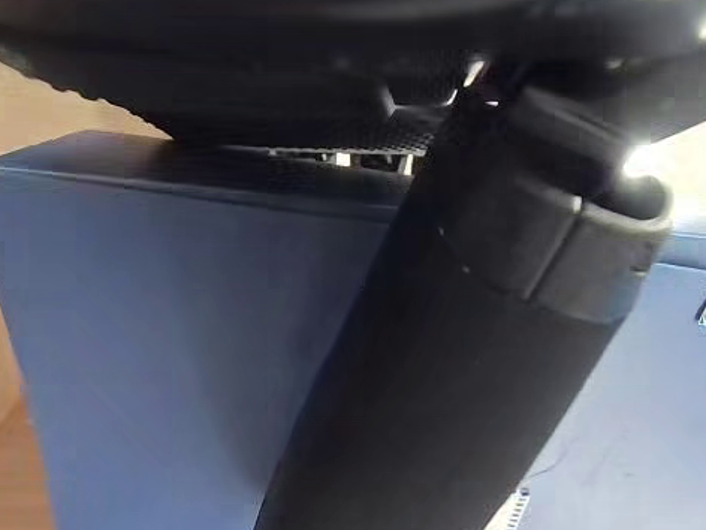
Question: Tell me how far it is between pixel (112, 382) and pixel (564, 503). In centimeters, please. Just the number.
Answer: 11.6

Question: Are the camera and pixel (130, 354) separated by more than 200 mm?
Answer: nope

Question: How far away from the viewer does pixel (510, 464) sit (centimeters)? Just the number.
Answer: 5.3

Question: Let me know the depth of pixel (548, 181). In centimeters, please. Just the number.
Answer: 4.5

